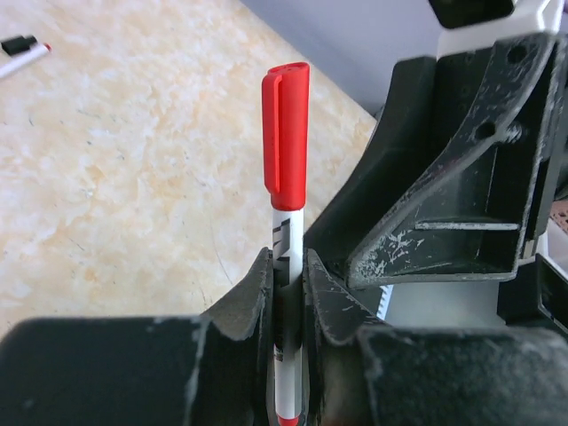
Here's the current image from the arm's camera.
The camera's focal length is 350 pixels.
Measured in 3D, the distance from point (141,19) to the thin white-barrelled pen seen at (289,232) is 51.8 centimeters.
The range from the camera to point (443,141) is 17.7 centimeters.
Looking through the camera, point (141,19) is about 48.7 centimeters away.
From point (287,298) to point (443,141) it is 11.9 centimeters.
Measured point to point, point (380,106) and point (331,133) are 19.4 centimeters apart.
